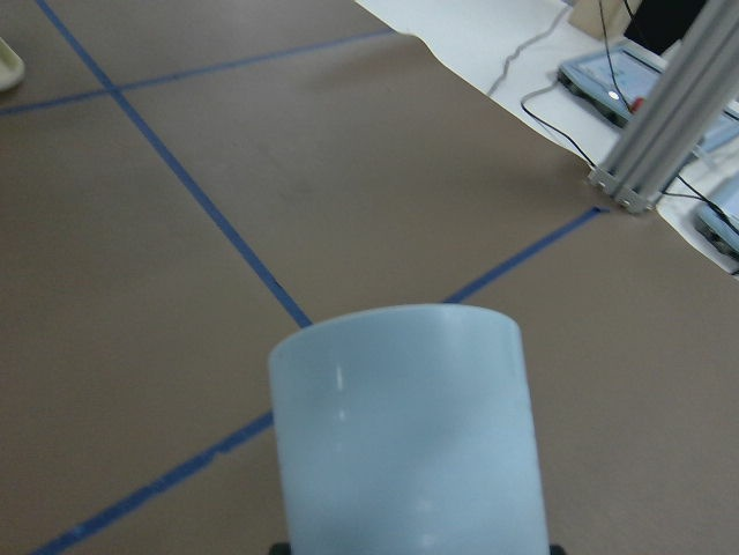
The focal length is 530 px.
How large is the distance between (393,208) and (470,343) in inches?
15.18

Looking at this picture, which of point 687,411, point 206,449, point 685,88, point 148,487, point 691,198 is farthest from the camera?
point 691,198

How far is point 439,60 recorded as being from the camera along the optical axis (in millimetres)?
721

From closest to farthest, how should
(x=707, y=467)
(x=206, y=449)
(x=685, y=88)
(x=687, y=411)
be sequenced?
1. (x=206, y=449)
2. (x=707, y=467)
3. (x=687, y=411)
4. (x=685, y=88)

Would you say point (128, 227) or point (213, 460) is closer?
point (213, 460)

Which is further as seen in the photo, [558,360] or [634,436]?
[558,360]

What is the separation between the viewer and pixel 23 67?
548 millimetres

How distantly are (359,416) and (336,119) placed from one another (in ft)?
1.666

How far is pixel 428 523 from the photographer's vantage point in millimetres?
122

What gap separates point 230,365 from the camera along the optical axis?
14.75 inches

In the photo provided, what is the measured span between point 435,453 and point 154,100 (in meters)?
0.540

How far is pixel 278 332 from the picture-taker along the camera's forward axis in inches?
15.73

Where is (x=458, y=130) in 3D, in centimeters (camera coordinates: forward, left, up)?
(62.2, -10.3, 17.0)

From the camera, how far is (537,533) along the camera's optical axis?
0.432ft

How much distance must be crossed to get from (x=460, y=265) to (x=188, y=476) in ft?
0.917

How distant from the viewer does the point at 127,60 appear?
0.591 m

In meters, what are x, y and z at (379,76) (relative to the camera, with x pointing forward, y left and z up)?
(0.667, -0.011, 0.248)

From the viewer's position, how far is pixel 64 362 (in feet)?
1.159

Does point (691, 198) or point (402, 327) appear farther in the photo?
point (691, 198)

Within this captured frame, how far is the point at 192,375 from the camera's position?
365 mm

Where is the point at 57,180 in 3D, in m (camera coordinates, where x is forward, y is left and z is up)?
(0.456, 0.269, 0.081)

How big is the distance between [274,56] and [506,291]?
1.353 ft

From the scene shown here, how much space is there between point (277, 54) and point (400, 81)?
154 millimetres
